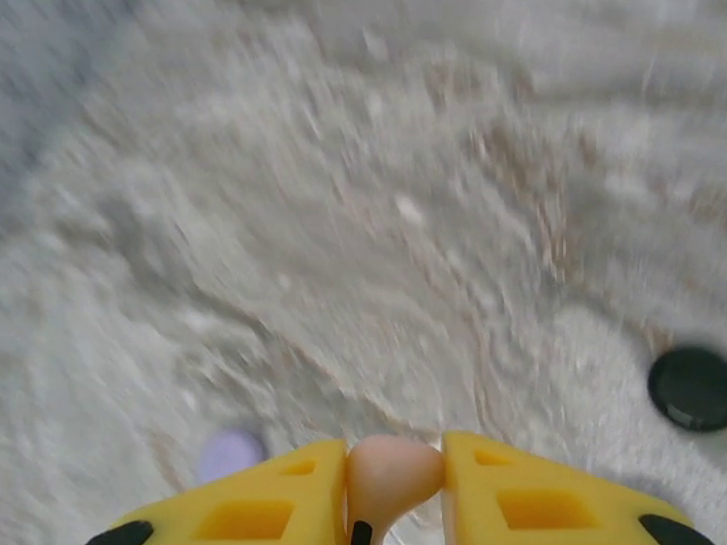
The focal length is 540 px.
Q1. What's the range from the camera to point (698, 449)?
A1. approx. 0.293 m

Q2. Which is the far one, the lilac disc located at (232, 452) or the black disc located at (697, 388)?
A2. the lilac disc

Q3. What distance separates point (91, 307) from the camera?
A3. approx. 0.496 m

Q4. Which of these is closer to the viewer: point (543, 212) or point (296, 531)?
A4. point (296, 531)

